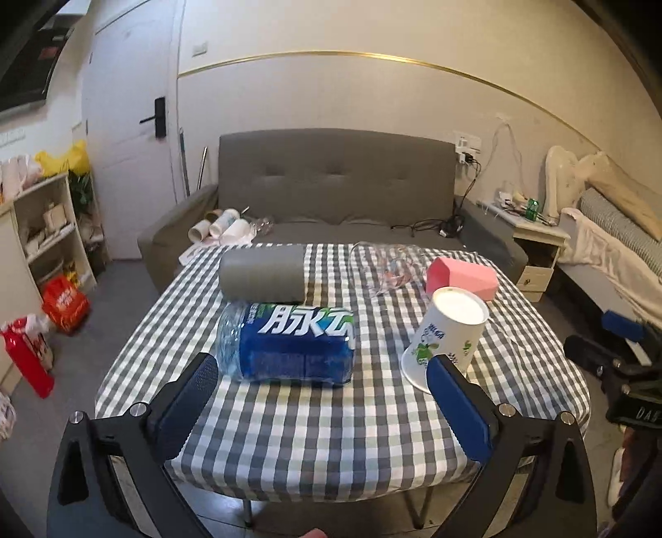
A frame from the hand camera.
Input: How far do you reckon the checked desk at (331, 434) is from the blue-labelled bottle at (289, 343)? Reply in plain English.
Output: Somewhere around 0.08 m.
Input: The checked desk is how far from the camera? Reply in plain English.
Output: The checked desk sits about 0.18 m away.
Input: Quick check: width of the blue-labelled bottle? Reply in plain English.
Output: Looks like 0.06 m.
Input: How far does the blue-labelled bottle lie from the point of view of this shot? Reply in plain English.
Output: 0.18 m, roughly.
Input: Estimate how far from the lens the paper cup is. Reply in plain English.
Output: Roughly 0.18 m from the viewpoint.
